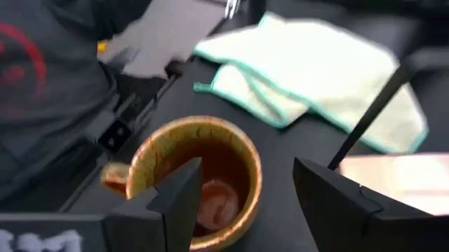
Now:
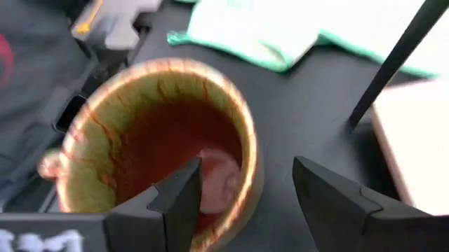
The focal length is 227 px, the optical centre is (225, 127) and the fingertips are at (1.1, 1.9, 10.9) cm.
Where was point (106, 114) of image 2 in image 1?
[159, 143]
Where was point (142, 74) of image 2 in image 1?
[189, 122]
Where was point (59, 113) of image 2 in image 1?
[102, 131]
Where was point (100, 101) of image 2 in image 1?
[158, 135]
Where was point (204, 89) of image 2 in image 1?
[230, 138]
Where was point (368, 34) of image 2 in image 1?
[343, 112]
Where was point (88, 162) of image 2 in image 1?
[142, 175]
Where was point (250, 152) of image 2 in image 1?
[257, 182]
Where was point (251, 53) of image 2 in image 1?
[258, 111]
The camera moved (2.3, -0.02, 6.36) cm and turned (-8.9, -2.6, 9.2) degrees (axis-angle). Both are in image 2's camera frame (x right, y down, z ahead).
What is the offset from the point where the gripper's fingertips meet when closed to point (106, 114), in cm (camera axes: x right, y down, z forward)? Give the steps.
In image 1: (159, 143)
Lens distortion: small
Corrected for the turn = (159, 143) rotated by (8.9, 2.6, -9.2) degrees = (171, 117)
Parallax in x = 171 − 106 = 65 px
Pixels from centre = 171 − 225 = -54 px
Depth = (focal length × move right − pixels from centre × move ahead) ÷ parallax = (227 × 2.3 − (-54) × 6.36) ÷ 65 = (522.1 − (-343.44)) ÷ 65 = 865.54 ÷ 65 = 13.3 cm
Right of the camera = (x − centre x) × depth ÷ focal length = (106 − 225) × 13.3 ÷ 227 = -7.0 cm
Down from the camera = (y − centre y) × depth ÷ focal length = (114 − 127) × 13.3 ÷ 227 = -0.8 cm
From the fingertips = (right, down, depth) − fingertips = (-7.0, -0.8, 13.3) − (1.1, 1.9, 10.9) = (-8.1, -2.7, 2.4) cm
Between the fingers? no
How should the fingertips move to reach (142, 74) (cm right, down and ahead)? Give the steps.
In image 1: (189, 122)
Lens distortion: small
Corrected for the turn = (189, 122) rotated by (8.9, 2.6, -9.2) degrees = (196, 92)
Parallax in x = 196 − 142 = 54 px
Pixels from centre = 196 − 225 = -29 px
Depth = (focal length × move right − pixels from centre × move ahead) ÷ parallax = (227 × 2.3 − (-29) × 6.36) ÷ 54 = (522.1 − (-184.44)) ÷ 54 = 706.54 ÷ 54 = 13.1 cm
Right of the camera = (x − centre x) × depth ÷ focal length = (142 − 225) × 13.1 ÷ 227 = -4.8 cm
Down from the camera = (y − centre y) × depth ÷ focal length = (74 − 127) × 13.1 ÷ 227 = -3.1 cm
From the fingertips = (right, down, depth) − fingertips = (-4.8, -3.1, 13.1) − (1.1, 1.9, 10.9) = (-5.9, -5.0, 2.2) cm
Between the fingers? no
